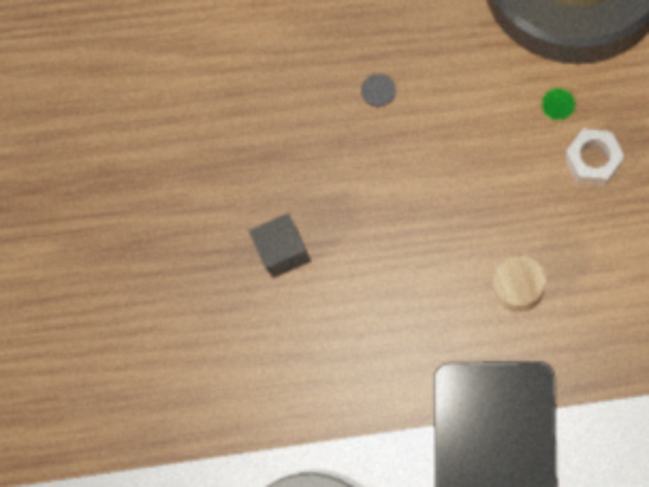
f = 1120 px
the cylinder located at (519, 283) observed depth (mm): 689
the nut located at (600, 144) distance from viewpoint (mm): 720
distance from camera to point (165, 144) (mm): 773
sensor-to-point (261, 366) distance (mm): 721
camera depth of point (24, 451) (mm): 727
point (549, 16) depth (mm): 724
